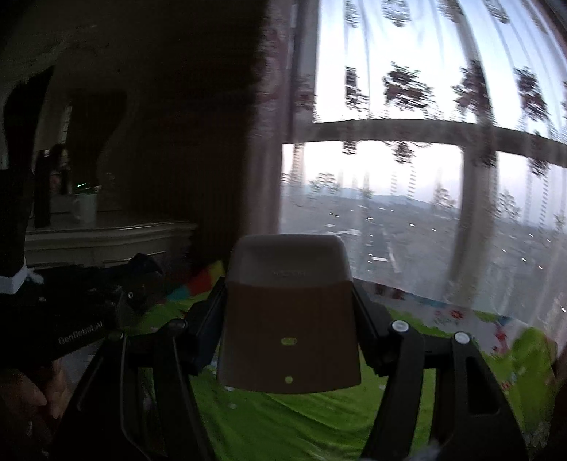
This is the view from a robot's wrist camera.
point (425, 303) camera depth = 54.6 cm
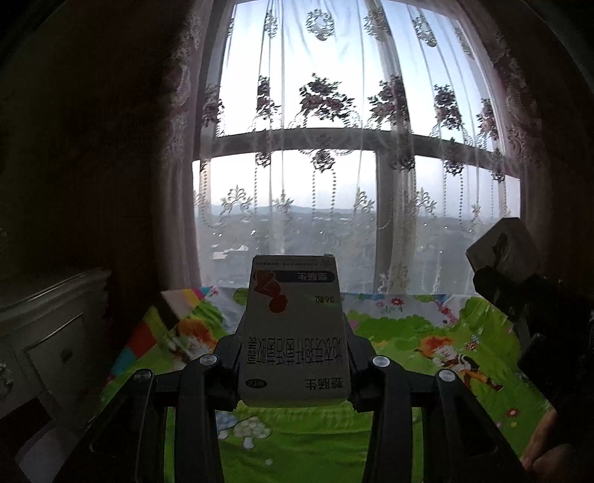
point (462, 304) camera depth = 54.4 cm
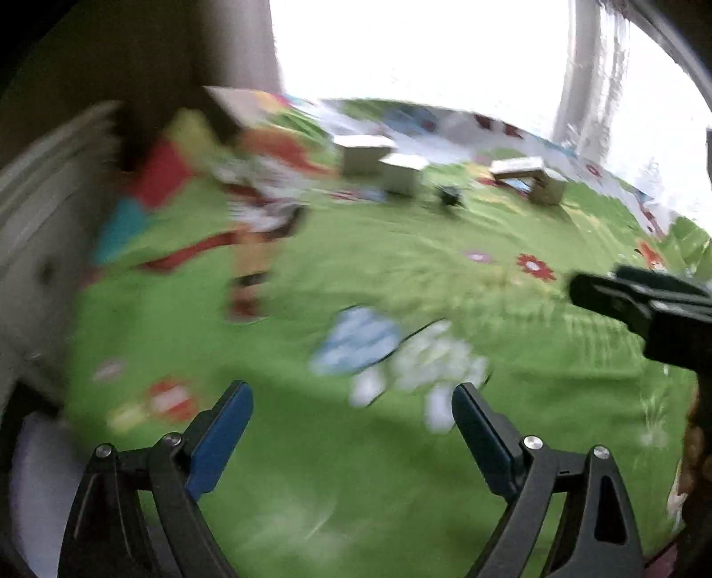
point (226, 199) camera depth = 24.0 cm
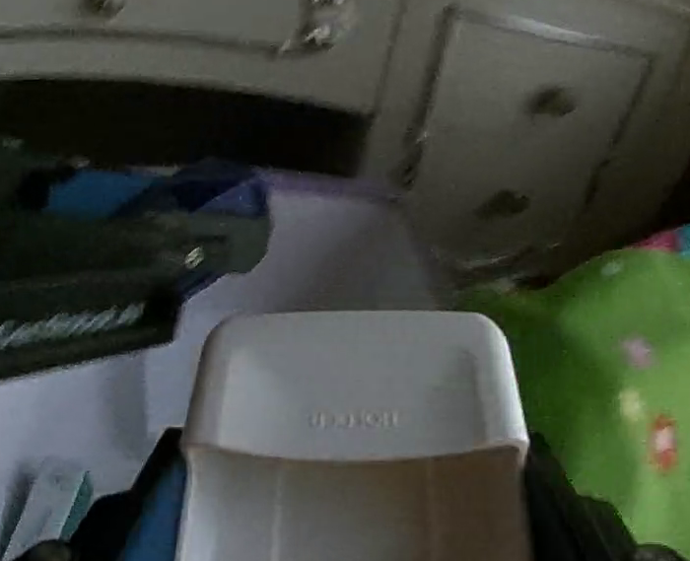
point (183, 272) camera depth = 10.7 cm
